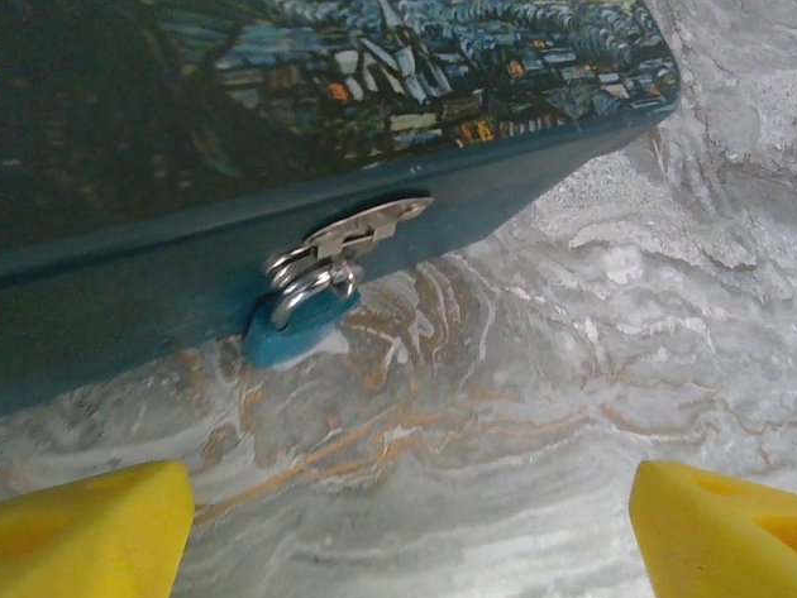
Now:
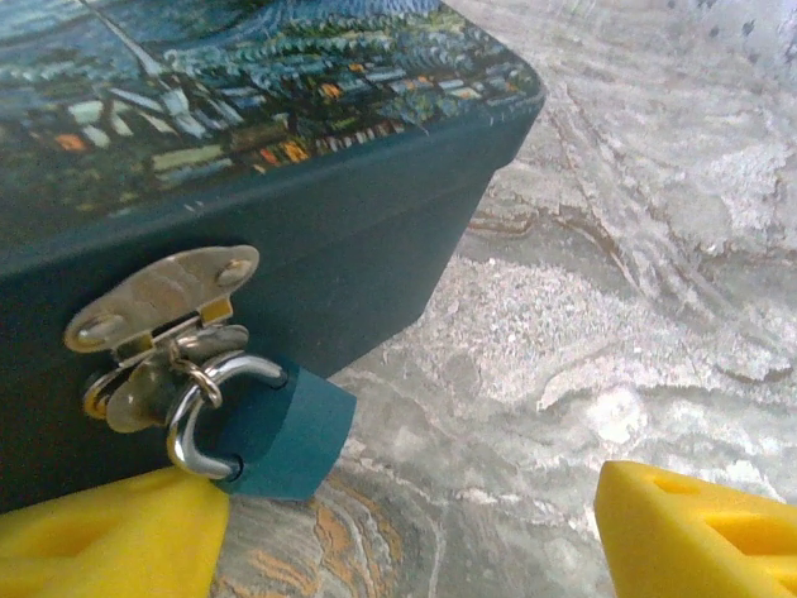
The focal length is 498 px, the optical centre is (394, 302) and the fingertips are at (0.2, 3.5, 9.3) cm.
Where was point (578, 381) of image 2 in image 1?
[602, 234]
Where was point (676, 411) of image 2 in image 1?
[664, 273]
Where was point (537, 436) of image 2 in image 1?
[565, 264]
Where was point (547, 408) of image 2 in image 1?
[576, 247]
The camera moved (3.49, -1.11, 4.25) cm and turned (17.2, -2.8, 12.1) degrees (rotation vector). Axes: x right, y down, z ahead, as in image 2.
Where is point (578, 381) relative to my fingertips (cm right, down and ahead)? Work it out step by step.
Same point in image 1: (602, 234)
Lens distortion: small
Without the rotation = (602, 234) rotated by (-17.2, 2.8, -12.1) degrees = (626, 338)
Parallax in x = 626 − 578 = 48 px
Pixels from centre = 626 − 394 = 232 px
Depth = (focal length × move right − pixels from centre × move ahead) ÷ parallax = (498 × 3.49 − 232 × 4.25) ÷ 48 = (1738.02 − 986) ÷ 48 = 752.02 ÷ 48 = 15.7 cm
Right of the camera = (x − centre x) × depth ÷ focal length = (578 − 394) × 15.7 ÷ 498 = 5.8 cm
Down from the camera = (y − centre y) × depth ÷ focal length = (381 − 302) × 15.7 ÷ 498 = 2.5 cm
Offset = (right, down, depth) − fingertips = (5.8, 2.5, 15.7) − (0.2, 3.5, 9.3) = (5.6, -1.0, 6.4) cm
Between the fingers? no
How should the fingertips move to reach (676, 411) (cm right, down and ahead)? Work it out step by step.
Same point in image 1: (664, 273)
Lens distortion: small
Without the rotation = (664, 273) rotated by (-17.2, 2.8, -12.1) degrees = (703, 363)
Parallax in y = 363 − 411 = -48 px
Pixels from centre = 363 − 302 = 61 px
Depth = (focal length × move down − pixels from centre × move ahead) ÷ parallax = (498 × (-1.11) − 61 × 4.25) ÷ (-48) = (-552.78 − 259.25) ÷ (-48) = -812.03 ÷ (-48) = 16.9 cm
Right of the camera ≈ 9.7 cm
Down from the camera ≈ 3.8 cm
Offset = (right, down, depth) − fingertips = (9.7, 3.8, 16.9) − (0.2, 3.5, 9.3) = (9.5, 0.3, 7.6) cm
Between the fingers? no
